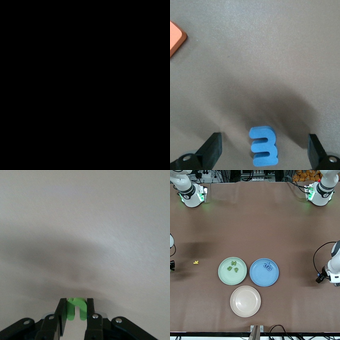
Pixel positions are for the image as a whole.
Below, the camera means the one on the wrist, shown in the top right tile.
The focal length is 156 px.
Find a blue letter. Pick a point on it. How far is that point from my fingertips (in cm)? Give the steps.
Where the fingertips would meet: at (265, 141), depth ≈ 16.4 cm
Blue letter: at (264, 147), depth ≈ 14.5 cm
Ahead = object depth − fingertip depth = 14.5 − 16.4 = -1.9 cm
Right of the fingertips ≈ 0.1 cm
Down from the fingertips ≈ -0.2 cm
Total distance = √(ahead² + right² + down²) = √((-1.9)² + 0.1² + (-0.2)²) = 1.9 cm
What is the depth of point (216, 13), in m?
0.139
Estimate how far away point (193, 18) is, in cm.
13.9
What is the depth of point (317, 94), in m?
0.148
